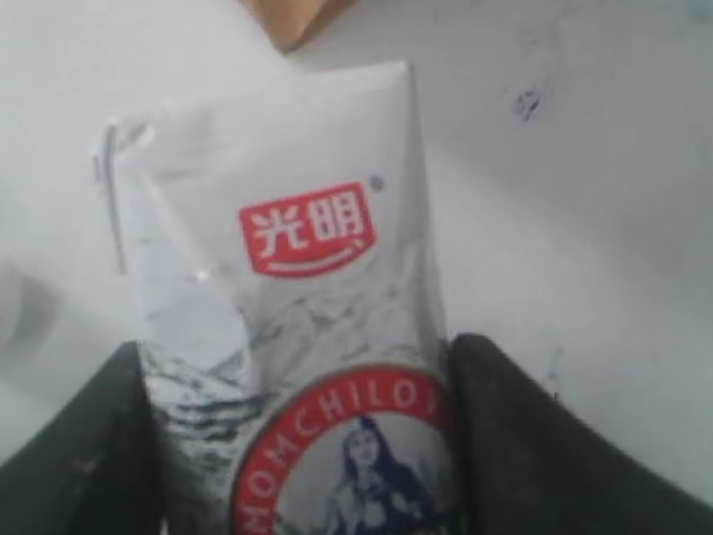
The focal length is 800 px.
distance from the surface at (640, 377) to the surface at (316, 53) is roughly 11 cm
distance from the surface at (578, 211) to the surface at (664, 434) is roughly 6 cm
distance from the surface at (133, 208) to the surface at (286, 264) is roughly 2 cm
The additional distance from the camera to the surface at (640, 377), beyond the surface at (133, 208), is 11 cm.
